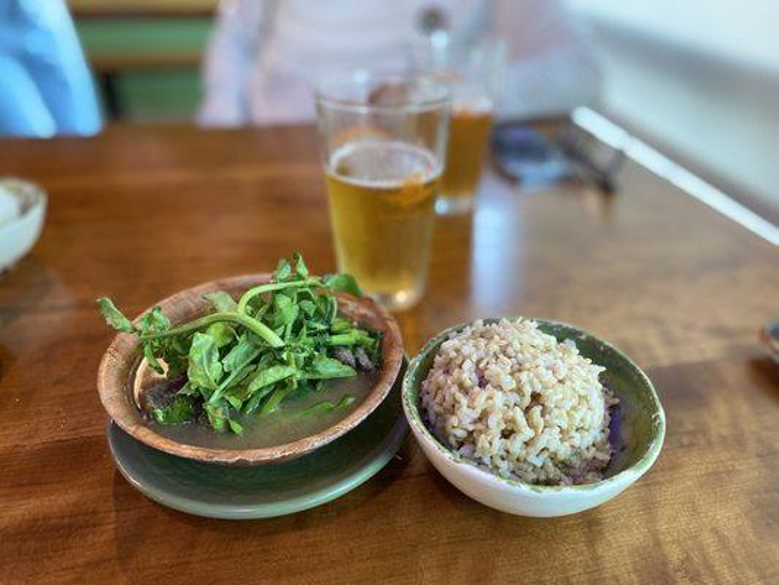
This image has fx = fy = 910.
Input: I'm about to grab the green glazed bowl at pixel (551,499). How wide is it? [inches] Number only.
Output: 4
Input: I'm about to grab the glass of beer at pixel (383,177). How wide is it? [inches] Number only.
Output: 3
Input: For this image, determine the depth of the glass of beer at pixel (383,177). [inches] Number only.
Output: 22
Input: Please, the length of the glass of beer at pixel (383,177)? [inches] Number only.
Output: 6
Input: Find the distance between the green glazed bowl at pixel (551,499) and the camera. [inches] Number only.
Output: 15
